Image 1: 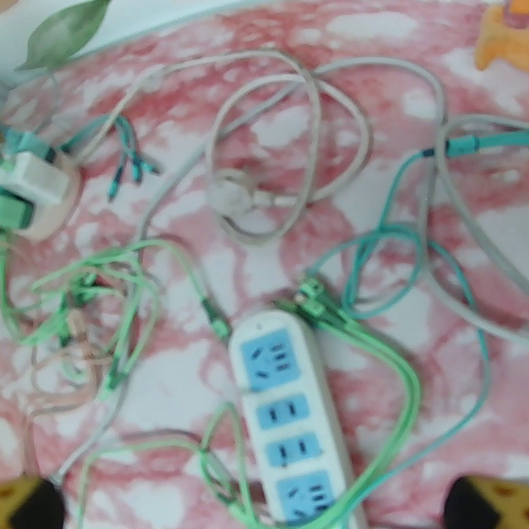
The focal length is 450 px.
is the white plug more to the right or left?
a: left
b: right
a
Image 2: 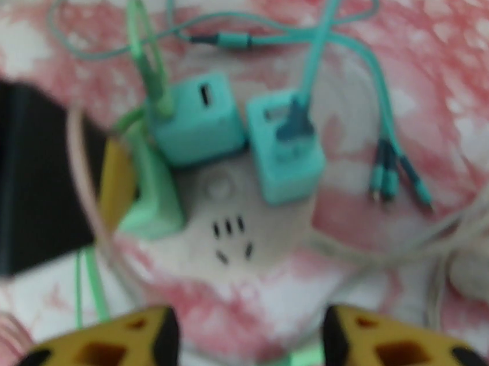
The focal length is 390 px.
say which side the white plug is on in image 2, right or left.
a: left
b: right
b
